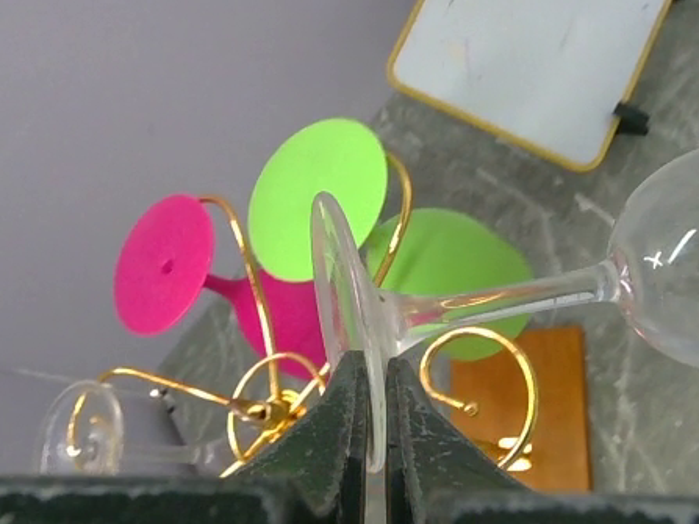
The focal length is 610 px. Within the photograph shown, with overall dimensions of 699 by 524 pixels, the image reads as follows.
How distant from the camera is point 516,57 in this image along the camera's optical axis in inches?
21.74

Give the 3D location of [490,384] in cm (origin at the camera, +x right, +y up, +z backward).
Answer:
(12.5, -10.8, -53.4)

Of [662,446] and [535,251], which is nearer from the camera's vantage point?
[662,446]

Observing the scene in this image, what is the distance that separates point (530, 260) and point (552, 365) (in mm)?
111

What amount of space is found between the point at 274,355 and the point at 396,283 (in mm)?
74

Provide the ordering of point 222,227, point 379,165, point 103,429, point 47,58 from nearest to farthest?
point 379,165 < point 103,429 < point 47,58 < point 222,227

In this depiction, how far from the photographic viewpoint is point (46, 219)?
2.009 feet

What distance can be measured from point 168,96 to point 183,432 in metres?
0.402

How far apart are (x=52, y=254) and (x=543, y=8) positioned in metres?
0.535

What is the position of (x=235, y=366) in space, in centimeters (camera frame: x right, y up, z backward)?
(-13.6, -12.7, -74.1)

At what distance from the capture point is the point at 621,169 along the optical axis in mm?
551

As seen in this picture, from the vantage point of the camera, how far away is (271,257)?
27.2 centimetres

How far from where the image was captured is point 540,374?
20.15 inches

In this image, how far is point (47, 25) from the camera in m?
0.514

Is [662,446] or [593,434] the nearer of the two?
[662,446]

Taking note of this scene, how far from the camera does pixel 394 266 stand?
1.025ft

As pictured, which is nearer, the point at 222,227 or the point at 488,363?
the point at 488,363

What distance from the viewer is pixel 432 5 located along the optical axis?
561 millimetres

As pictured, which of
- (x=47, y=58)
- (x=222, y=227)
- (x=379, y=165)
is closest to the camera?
(x=379, y=165)

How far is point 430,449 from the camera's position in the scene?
3.42 inches

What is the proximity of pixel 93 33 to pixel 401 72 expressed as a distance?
0.264m

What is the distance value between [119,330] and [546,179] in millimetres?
521

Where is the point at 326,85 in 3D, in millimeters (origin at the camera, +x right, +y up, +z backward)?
(-25, 195, -690)
